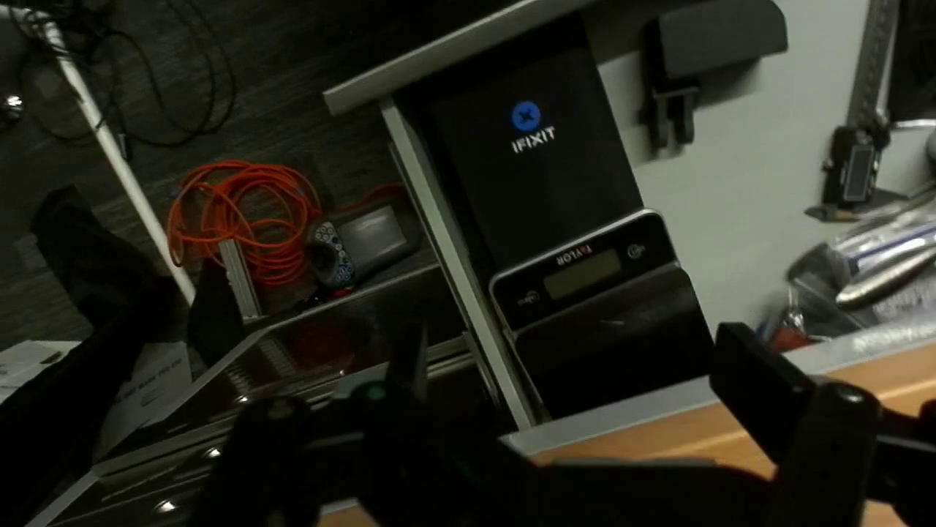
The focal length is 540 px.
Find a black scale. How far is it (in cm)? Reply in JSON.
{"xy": [609, 335], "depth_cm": 43.9}
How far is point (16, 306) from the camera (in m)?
1.471
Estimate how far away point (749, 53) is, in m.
0.365
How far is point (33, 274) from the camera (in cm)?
143.5
